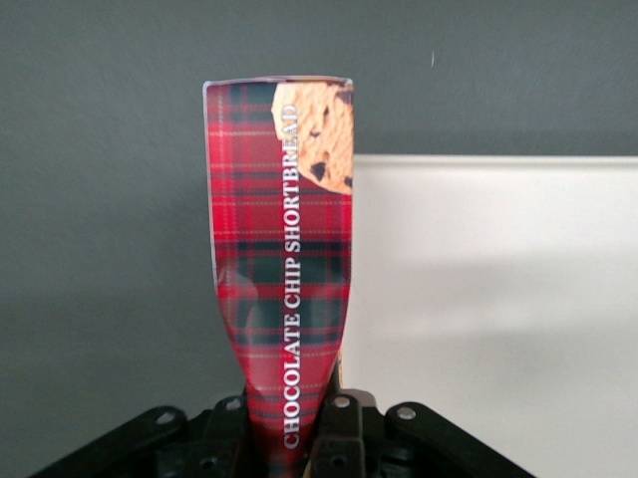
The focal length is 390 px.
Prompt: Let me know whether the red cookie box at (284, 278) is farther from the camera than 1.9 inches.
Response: Yes

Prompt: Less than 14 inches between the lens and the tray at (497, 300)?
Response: Yes

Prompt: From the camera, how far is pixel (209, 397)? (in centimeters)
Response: Approximately 27.2 centimeters

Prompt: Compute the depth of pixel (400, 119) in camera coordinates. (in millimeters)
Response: Approximately 256 millimeters

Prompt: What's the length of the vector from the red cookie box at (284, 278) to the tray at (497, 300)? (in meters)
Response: Approximately 0.222 meters

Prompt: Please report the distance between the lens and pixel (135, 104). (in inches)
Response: Approximately 9.9 inches

